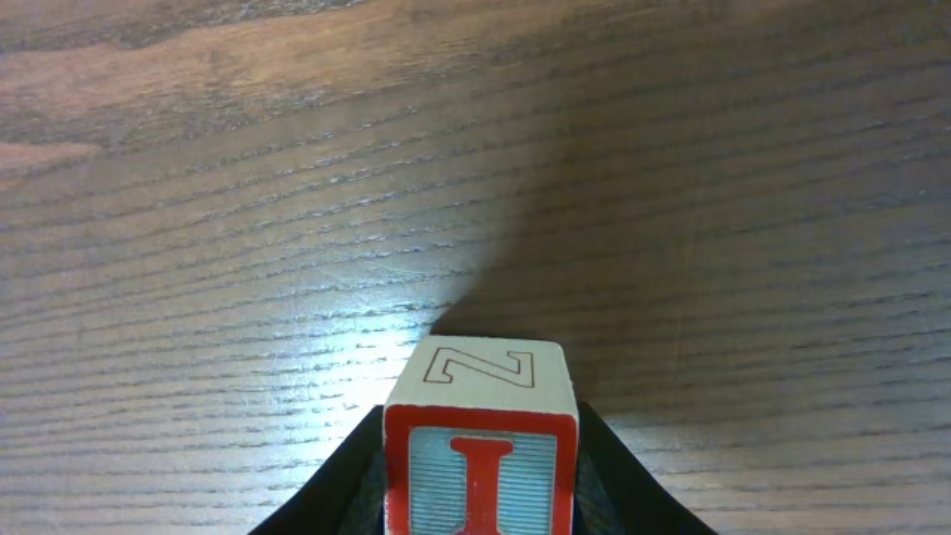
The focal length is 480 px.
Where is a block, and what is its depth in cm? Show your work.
Pixel: (480, 410)
Edges: (384, 435), (577, 435)
Apparent span = 577 - 384 = 193 px
Actual span ≈ 3.0 cm
Distance from the camera = focal length * actual span / apparent span = 480 * 3.0 / 193 = 7.5 cm
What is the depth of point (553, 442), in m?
0.074
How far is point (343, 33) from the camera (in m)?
0.096
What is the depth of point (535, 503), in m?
0.075
